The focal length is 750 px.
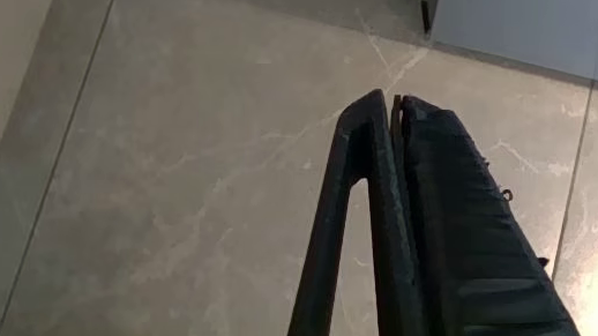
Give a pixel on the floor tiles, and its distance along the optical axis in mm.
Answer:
[174,170], 872 mm

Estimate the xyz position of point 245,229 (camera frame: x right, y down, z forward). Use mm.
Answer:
(-61, 70, 856)

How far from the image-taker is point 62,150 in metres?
0.885

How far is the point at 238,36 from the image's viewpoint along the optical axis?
0.886m

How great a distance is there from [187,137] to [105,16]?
18.2cm

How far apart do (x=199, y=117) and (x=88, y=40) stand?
16.6 cm

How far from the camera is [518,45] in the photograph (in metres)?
0.789

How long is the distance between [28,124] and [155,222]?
0.638 feet

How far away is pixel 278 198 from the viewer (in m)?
0.857

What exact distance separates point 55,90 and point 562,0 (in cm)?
58.2

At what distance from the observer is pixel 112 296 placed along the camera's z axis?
859 mm

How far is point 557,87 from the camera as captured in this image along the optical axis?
0.843 meters

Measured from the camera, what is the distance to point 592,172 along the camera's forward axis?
0.825 meters

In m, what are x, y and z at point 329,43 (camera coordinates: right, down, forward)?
(0.037, -0.148, 0.877)

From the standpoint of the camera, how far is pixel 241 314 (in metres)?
0.843
